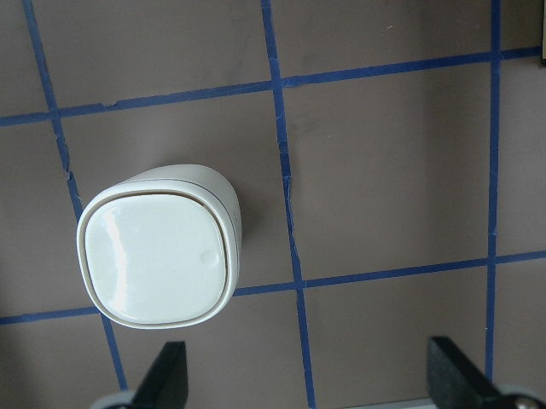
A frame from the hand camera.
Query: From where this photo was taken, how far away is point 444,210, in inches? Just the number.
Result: 18.3
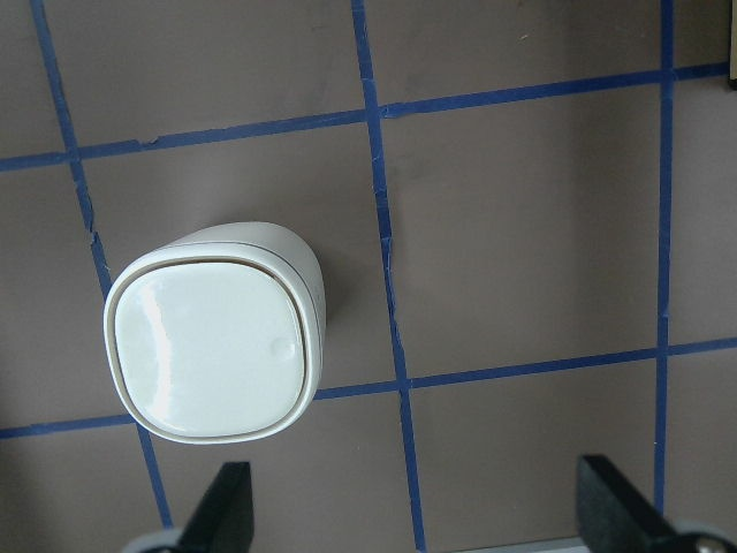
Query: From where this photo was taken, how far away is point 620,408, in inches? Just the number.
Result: 19.6
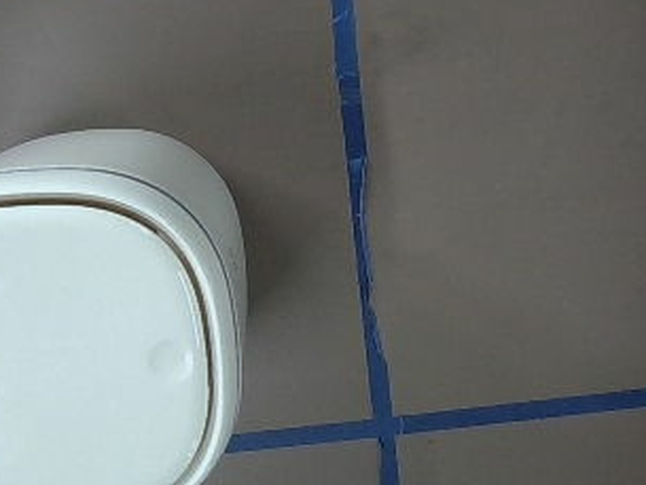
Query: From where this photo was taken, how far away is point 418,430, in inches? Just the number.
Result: 19.6
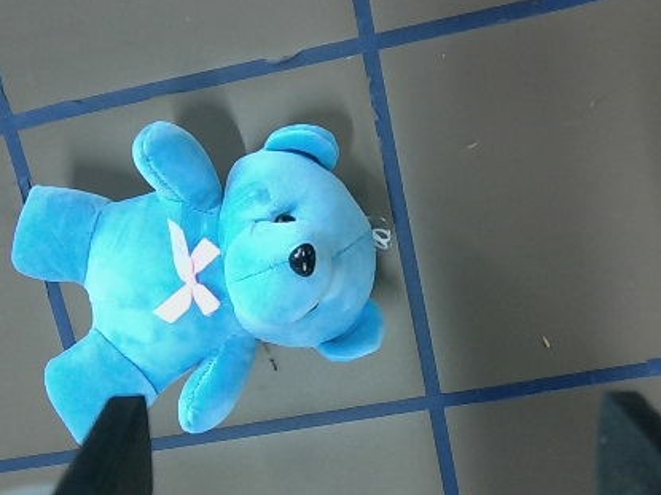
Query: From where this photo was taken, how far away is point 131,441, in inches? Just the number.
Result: 5.1
